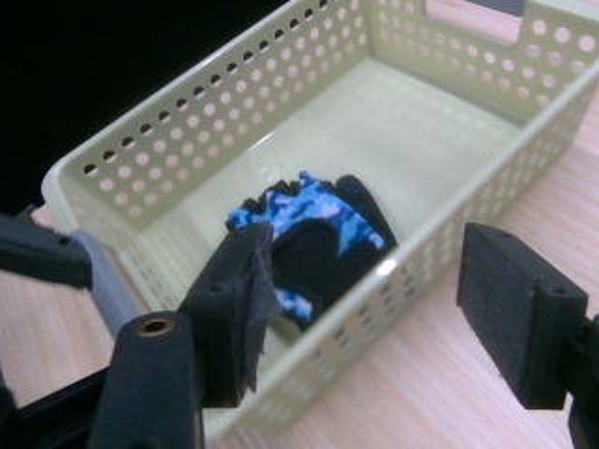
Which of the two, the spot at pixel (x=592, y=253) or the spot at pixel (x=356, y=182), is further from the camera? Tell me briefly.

It's the spot at pixel (x=356, y=182).

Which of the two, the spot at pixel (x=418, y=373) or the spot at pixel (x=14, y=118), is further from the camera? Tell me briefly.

It's the spot at pixel (x=14, y=118).

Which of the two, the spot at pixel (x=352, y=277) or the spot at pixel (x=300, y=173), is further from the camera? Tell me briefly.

It's the spot at pixel (x=300, y=173).

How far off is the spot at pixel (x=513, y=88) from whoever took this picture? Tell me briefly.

278 millimetres or so.

